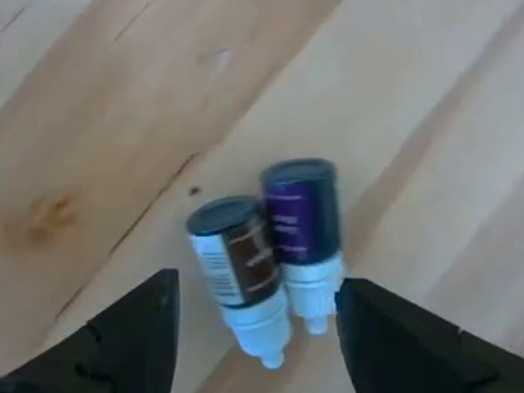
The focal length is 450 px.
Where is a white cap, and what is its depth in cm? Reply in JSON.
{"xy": [259, 324], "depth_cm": 11.7}
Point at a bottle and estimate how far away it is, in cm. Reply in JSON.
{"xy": [228, 230], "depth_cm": 10.8}
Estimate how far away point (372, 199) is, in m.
0.142
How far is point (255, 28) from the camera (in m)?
0.116
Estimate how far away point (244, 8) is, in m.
0.113
